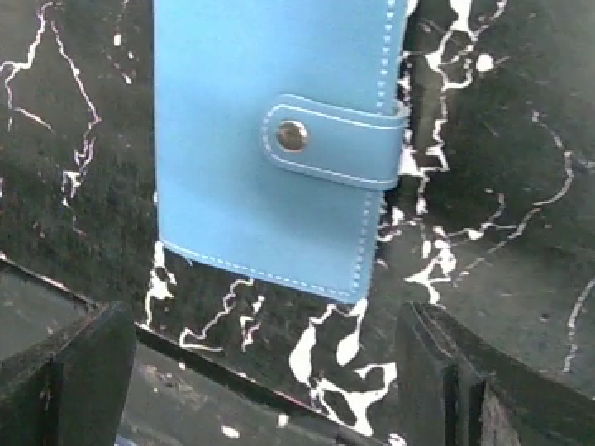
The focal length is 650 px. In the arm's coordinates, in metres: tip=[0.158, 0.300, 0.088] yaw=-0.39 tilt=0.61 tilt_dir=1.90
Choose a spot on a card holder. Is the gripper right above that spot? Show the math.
Card holder: pixel (281, 119)
Spot straight below the gripper: (341, 230)
Gap right in the picture ≈ -0.016 m
Gap up in the picture ≈ 0.032 m
Picture right, in the arm's axes = (cos(yaw), sin(yaw)) = (cos(-0.39), sin(-0.39)) = (0.925, -0.380)
Picture up, in the arm's axes = (-sin(yaw), cos(yaw)) = (0.380, 0.925)
Move = gap right × picture right + gap up × picture up = -0.016 × (0.925, -0.380) + 0.032 × (0.380, 0.925) = (-0.003, 0.036) m
Target = tip + move = (0.158, 0.300) + (-0.003, 0.036) = (0.155, 0.336) m
Length of the move = √((-0.003)² + 0.036²) = 0.036 m
Lined up (within 0.02 m)? 0.036 ≥ 0.02, so no
